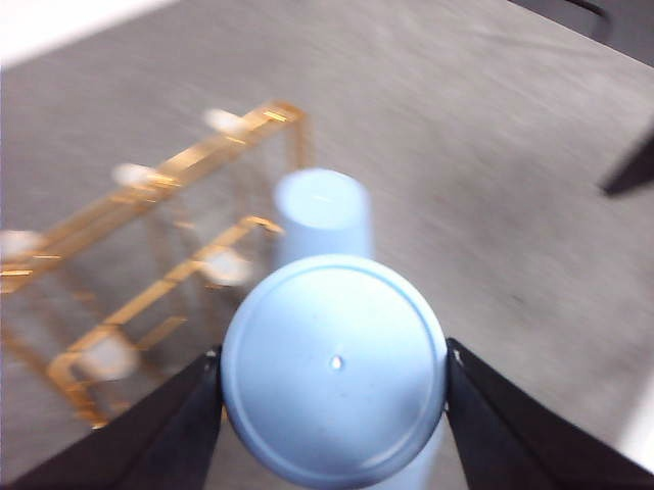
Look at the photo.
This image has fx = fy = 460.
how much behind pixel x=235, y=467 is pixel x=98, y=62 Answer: Approximately 0.275 m.
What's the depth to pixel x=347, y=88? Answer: Estimated at 0.629 m.
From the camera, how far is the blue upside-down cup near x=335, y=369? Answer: 0.114 m, roughly.
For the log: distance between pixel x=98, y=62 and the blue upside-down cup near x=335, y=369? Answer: Just about 0.655 m.
